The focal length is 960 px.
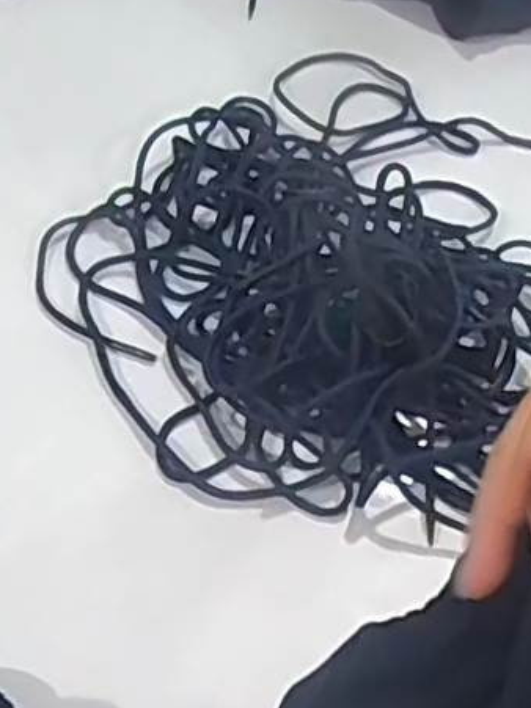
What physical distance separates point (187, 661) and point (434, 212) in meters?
0.31

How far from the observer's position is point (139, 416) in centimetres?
51.2

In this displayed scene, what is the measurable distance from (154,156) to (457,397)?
0.830ft

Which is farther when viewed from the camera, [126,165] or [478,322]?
[126,165]

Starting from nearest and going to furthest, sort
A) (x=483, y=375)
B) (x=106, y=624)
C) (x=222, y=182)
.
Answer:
(x=106, y=624)
(x=483, y=375)
(x=222, y=182)

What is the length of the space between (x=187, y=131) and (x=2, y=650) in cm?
32.5

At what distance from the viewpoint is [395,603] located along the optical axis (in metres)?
0.47

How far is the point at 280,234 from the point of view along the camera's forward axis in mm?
563

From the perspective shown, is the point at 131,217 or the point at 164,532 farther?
the point at 131,217

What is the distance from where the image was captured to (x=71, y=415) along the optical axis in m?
0.51

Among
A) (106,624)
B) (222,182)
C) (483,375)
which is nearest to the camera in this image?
(106,624)

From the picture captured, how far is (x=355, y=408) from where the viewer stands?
49.6cm

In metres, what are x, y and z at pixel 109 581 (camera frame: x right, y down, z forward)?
(-0.076, 0.111, 0.472)

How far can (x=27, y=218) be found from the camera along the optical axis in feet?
1.92

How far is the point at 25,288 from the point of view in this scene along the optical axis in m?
0.56

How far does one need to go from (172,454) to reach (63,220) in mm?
169

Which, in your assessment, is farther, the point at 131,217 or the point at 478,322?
the point at 131,217

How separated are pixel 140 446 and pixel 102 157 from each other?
212mm

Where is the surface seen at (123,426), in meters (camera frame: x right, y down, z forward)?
(-0.074, 0.038, 0.507)

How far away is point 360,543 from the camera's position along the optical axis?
481 millimetres

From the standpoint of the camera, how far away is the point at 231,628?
1.530 feet

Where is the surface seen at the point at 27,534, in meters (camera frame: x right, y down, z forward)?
(-0.118, 0.090, 0.484)

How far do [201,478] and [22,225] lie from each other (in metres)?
0.20
